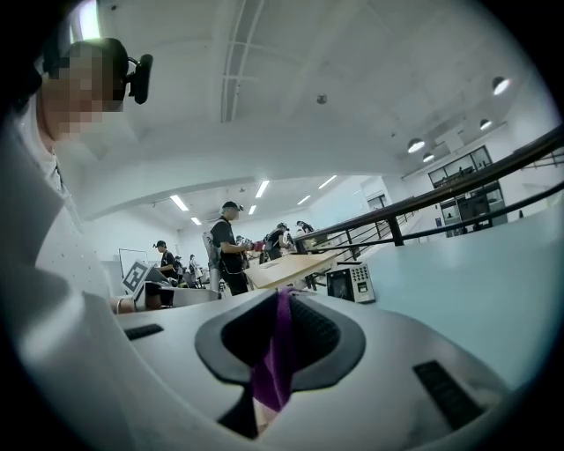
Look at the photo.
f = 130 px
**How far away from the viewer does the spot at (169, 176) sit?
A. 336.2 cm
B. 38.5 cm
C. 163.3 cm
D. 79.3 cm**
C

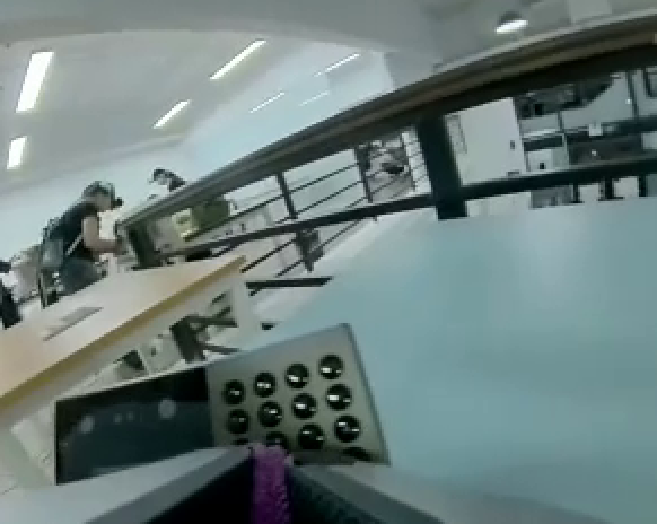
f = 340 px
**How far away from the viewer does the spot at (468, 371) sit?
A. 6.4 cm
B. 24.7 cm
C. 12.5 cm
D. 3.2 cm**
B

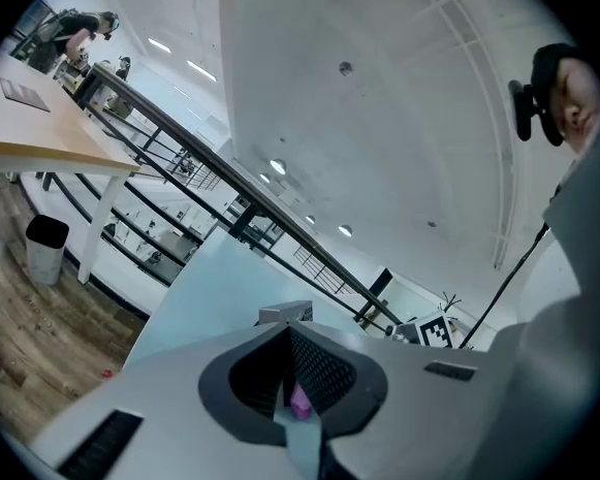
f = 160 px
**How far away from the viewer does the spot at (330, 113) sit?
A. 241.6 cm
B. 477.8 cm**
A

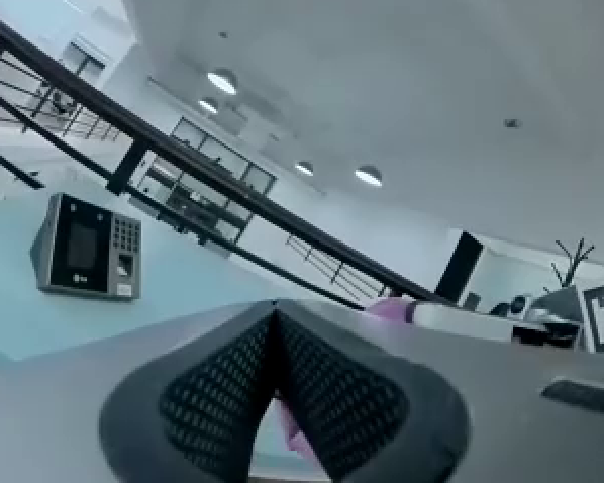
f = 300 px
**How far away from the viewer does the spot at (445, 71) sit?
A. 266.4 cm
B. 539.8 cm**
A

